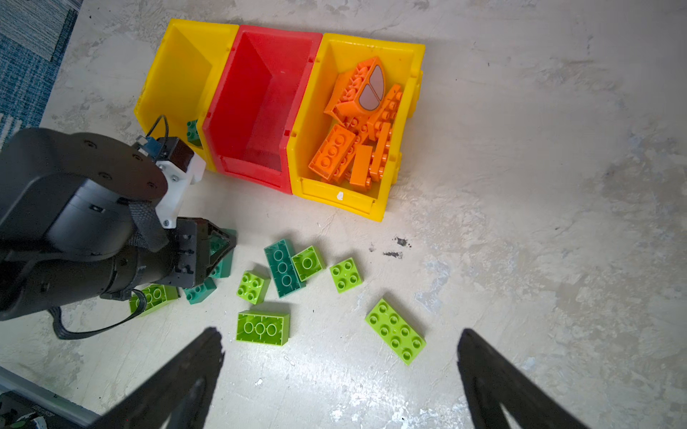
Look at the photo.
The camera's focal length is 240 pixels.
Out of the orange bricks @ <335, 148> and the red bin @ <260, 93>, which is closer to where the gripper's fingertips are?
A. the orange bricks
B. the red bin
Answer: A
Hey, the place where the red bin @ <260, 93> is: how would the long teal brick @ <284, 267> have to move to get there, in the camera's left/right, up/down and forward/back?
A. left 2.0in, up 9.4in and forward 2.2in
B. right 2.0in, down 9.4in and forward 2.2in
C. left 2.0in, down 9.4in and forward 2.2in
D. right 2.0in, up 9.4in and forward 2.2in
Answer: A
